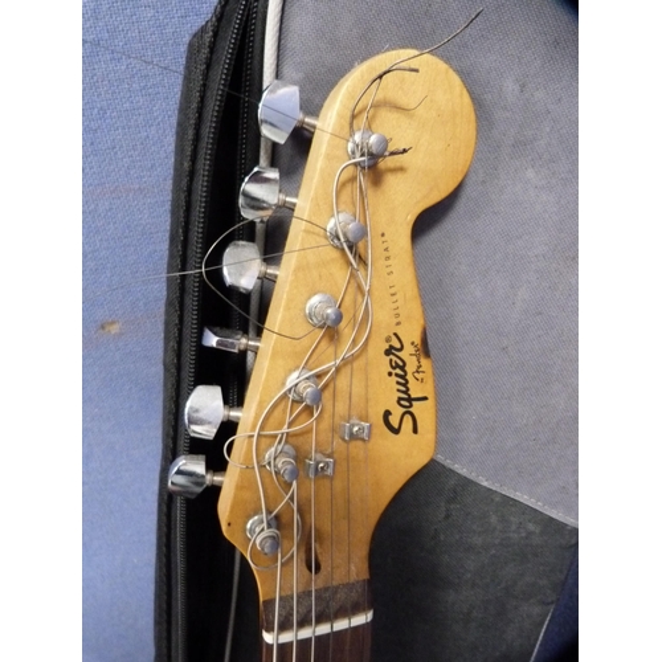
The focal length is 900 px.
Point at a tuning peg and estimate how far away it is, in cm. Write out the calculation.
Pixel: (282, 113)
Opposite edges: (273, 82), (286, 139)
Size in pixels = √((286 − 273)² + (139 − 82)²) = 58 px
Actual size ≈ 1.7 cm
Distance from the camera = focal length × actual size ÷ size in pixels = 900 × 1.7 ÷ 58 = 26.4 cm
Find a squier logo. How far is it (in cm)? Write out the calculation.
Pixel: (400, 388)
Opposite edges: (395, 334), (401, 430)
Size in pixels = √((401 − 395)² + (430 − 334)²) = 96 px
Actual size ≈ 3.2 cm
Distance from the camera = focal length × actual size ÷ size in pixels = 900 × 3.2 ÷ 96 = 30.0 cm
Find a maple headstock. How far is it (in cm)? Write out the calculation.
Pixel: (354, 348)
Opposite edges: (290, 591), (413, 50)
Size in pixels = √((413 − 290)² + (591 − 50)²) = 555 px
Actual size ≈ 17.7 cm
Distance from the camera = focal length × actual size ÷ size in pixels = 900 × 17.7 ÷ 555 = 28.7 cm
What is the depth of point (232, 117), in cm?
28.3
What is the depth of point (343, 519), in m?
0.30
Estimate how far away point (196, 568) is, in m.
0.31
